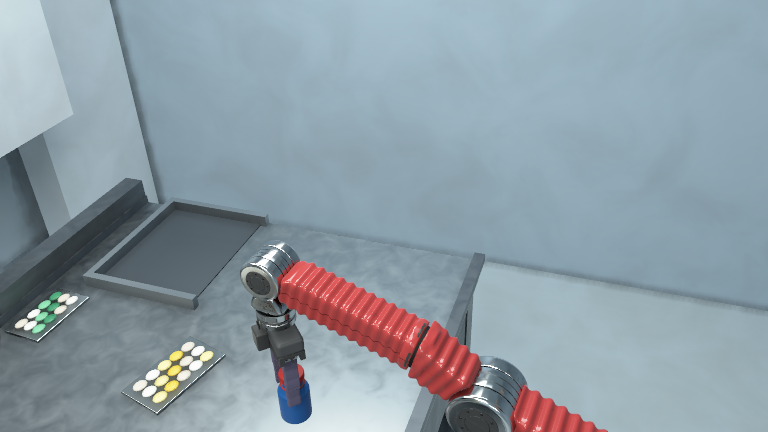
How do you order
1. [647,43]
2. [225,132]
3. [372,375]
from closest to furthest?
[372,375] → [647,43] → [225,132]

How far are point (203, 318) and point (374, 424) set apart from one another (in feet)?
1.82

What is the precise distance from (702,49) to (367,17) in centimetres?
129.5

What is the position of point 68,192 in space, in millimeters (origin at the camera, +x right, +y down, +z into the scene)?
(-1441, -107, 3132)

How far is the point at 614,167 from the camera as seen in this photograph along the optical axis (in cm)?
284.0

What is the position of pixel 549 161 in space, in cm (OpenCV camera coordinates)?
(70.5, -23.2, 292.2)

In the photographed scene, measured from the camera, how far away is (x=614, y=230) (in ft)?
9.82

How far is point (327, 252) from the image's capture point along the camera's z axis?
1.96m

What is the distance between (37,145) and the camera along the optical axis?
2.98 m

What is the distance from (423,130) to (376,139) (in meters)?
0.24

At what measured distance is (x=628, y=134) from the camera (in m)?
2.75

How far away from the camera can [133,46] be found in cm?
332.2

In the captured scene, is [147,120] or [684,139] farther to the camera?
[147,120]

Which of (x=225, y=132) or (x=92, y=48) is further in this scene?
(x=225, y=132)

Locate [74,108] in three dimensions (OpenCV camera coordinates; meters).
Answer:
(-1.393, -0.484, 3.087)

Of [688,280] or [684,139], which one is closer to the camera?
[684,139]

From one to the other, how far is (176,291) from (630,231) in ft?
6.58

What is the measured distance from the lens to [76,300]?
1.78 meters

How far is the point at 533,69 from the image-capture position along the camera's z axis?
2734 mm

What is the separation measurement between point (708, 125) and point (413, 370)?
2.06m

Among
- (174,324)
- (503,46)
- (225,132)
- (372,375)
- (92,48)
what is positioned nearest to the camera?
(372,375)

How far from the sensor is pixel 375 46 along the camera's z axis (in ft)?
9.53

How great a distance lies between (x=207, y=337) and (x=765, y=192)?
221.2 centimetres
